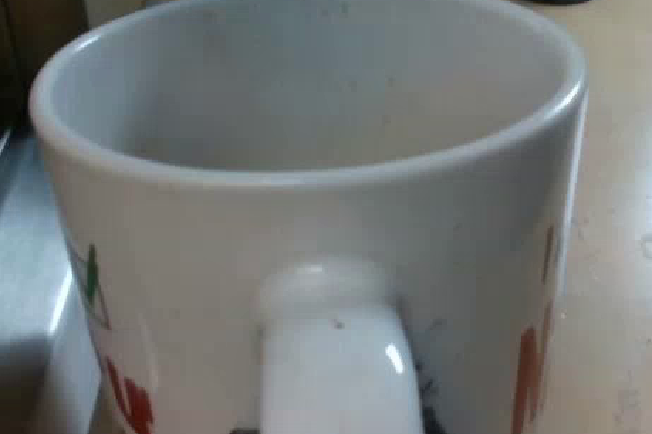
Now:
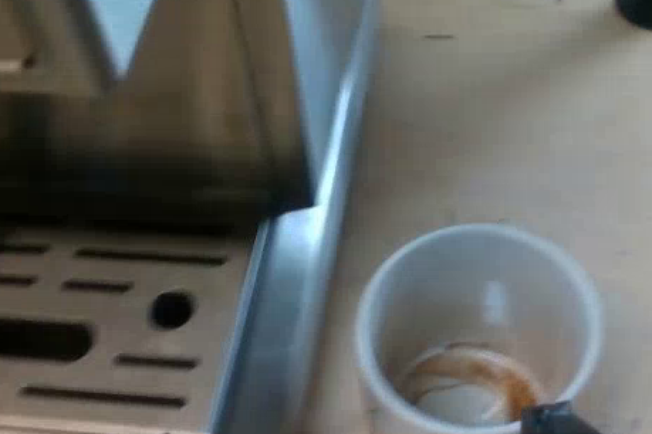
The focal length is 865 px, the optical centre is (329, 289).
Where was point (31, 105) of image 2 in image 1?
out of view
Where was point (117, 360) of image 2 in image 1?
out of view
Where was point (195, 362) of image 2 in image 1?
out of view
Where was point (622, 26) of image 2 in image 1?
out of view
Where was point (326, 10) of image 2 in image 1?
out of view
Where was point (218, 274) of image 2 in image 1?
out of view
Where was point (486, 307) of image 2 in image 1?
hidden
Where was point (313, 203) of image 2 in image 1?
hidden
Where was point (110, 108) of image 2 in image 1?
out of view
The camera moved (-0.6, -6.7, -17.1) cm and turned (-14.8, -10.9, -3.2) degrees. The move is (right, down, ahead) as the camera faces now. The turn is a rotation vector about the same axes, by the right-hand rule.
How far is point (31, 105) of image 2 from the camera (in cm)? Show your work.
Same point in image 1: out of view, so can't triangulate
Estimated depth ≈ 35.4 cm
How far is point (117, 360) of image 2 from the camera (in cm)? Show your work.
Same point in image 1: out of view, so can't triangulate
Estimated depth ≈ 34.7 cm
